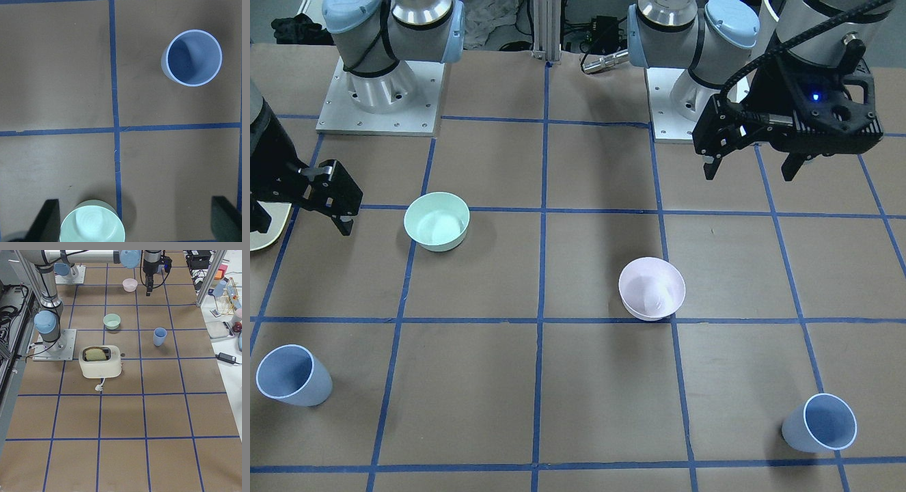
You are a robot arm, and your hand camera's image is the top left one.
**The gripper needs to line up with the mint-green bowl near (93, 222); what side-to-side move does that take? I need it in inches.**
Looks like 2.2 in to the left.

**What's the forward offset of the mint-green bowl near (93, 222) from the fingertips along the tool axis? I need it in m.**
0.313 m in the pointing direction.

